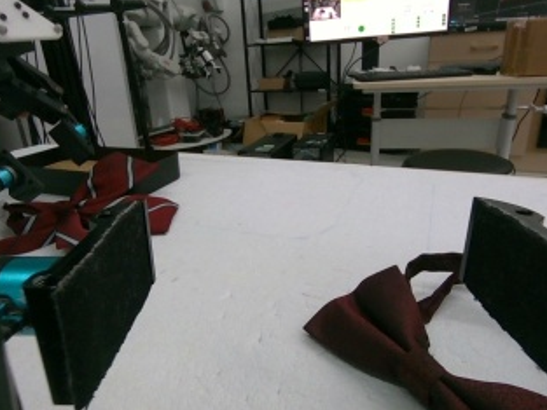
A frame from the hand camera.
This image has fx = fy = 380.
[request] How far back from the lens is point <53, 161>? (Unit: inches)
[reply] 19.4 inches
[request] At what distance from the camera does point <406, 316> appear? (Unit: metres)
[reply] 0.169 metres
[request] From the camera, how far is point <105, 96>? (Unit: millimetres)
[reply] 2252 millimetres
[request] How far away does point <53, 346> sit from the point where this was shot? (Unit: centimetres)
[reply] 6.4 centimetres
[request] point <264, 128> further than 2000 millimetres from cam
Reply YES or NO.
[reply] YES
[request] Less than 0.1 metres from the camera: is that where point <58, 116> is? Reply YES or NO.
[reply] NO
